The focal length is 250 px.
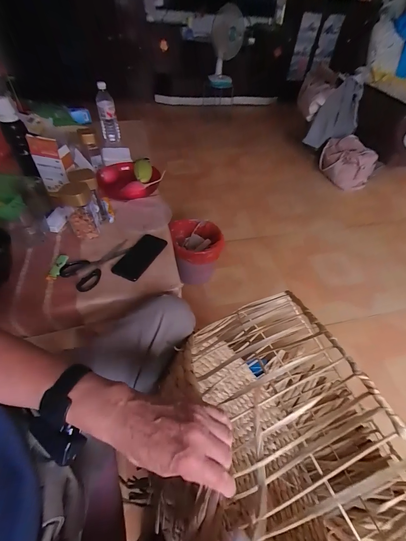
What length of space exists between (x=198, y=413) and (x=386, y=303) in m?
1.187

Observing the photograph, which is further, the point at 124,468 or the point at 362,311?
the point at 362,311

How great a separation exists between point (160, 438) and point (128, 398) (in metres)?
0.060

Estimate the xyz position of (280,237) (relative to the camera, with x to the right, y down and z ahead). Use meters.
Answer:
(0.423, -0.183, 1.341)

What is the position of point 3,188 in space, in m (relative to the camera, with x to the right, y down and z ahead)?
(-0.625, -0.257, 0.769)

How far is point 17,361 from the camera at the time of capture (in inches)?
12.27

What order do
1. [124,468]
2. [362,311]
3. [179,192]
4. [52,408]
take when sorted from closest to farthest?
[52,408], [124,468], [362,311], [179,192]

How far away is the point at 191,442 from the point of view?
263 mm

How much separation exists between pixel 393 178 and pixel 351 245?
91.9 centimetres

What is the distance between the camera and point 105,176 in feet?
2.783

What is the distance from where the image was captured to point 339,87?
5.443ft

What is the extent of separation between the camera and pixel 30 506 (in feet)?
0.901

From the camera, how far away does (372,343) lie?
101.6cm

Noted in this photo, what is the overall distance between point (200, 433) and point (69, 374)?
0.177 meters

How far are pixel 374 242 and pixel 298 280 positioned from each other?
1.845 feet

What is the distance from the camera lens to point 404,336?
1.025 metres

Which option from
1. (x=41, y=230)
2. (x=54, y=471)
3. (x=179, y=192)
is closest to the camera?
(x=54, y=471)

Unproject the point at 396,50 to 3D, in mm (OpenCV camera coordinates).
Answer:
(1309, -1495, 1662)

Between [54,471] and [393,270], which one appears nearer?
[54,471]

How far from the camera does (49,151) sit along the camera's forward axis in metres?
0.715

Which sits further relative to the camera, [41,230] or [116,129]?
[116,129]

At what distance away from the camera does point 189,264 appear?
1.073 meters

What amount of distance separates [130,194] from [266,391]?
0.771 m
